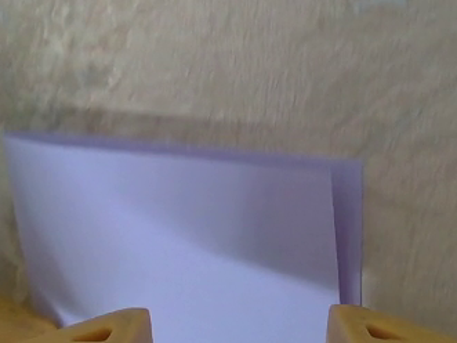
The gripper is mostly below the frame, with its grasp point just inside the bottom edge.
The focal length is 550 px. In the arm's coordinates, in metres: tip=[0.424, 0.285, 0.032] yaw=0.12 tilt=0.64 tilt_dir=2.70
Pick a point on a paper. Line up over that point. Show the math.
Paper: at (229, 242)
Spot straight below the gripper: (282, 299)
Error right in the image ≈ -0.012 m
Error up in the image ≈ 0.010 m
Image right, in the arm's axes = (cos(yaw), sin(yaw)) = (cos(0.12), sin(0.12)) = (0.993, 0.120)
Image up, in the arm's axes = (-sin(yaw), cos(yaw)) = (-0.120, 0.993)
Move = error right * image right + error up * image up = -0.012 * (0.993, 0.120) + 0.010 * (-0.120, 0.993) = (-0.013, 0.008) m
New position = tip + move = (0.424, 0.285) + (-0.013, 0.008) = (0.411, 0.293) m
Length of the move = sqrt((-0.013)^2 + 0.008^2) = 0.015 m
Already lined up (within 0.02 m)? 0.015 < 0.02, so yes
